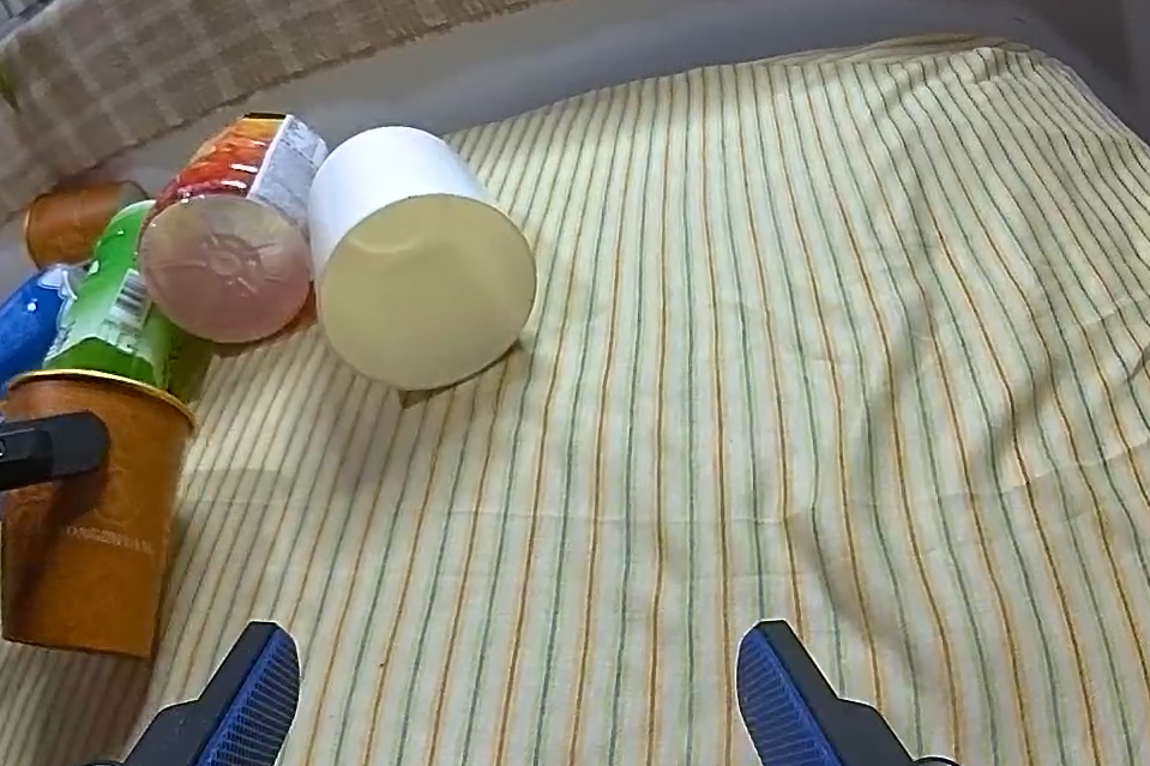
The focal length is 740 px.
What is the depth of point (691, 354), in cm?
23.5
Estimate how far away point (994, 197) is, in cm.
23.0
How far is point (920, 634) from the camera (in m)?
0.15
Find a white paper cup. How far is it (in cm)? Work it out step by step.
Pixel: (422, 276)
Opposite edges: (323, 329), (486, 195)
Span in pixels = √((486 − 323)² + (329 − 195)²) = 211 px
Real span ≈ 6.7 cm
Distance from the camera = focal length × real span / span in pixels = 740 × 6.7 / 211 = 23.5 cm
